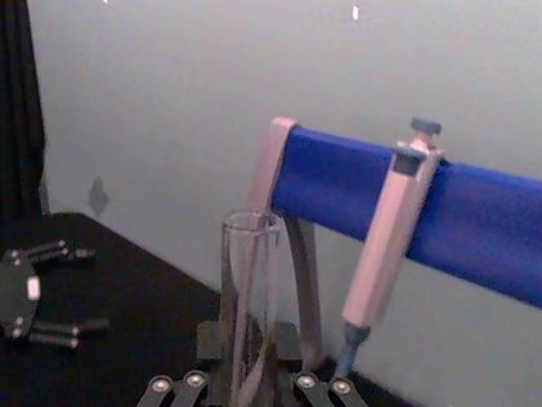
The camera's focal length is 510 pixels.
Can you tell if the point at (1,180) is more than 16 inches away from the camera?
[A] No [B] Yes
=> B
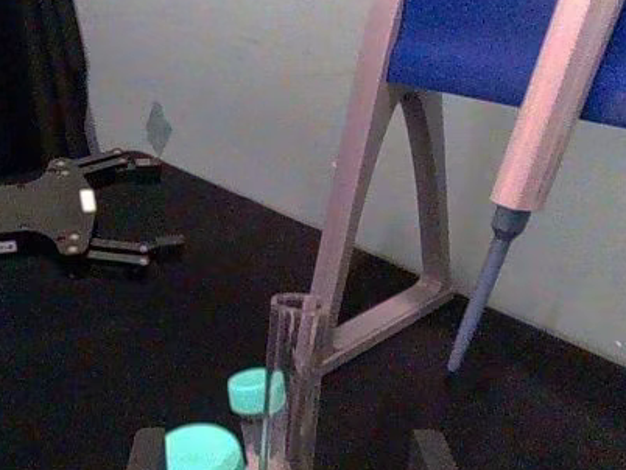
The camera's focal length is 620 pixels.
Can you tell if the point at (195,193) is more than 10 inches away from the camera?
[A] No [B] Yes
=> B
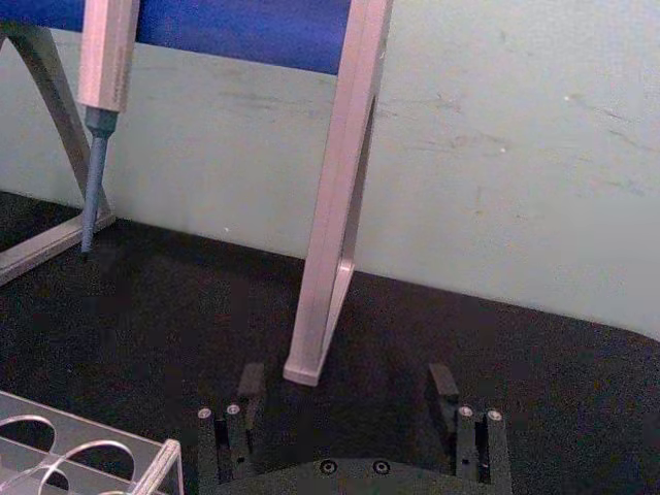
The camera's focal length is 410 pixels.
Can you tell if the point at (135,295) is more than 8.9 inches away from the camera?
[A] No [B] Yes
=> B
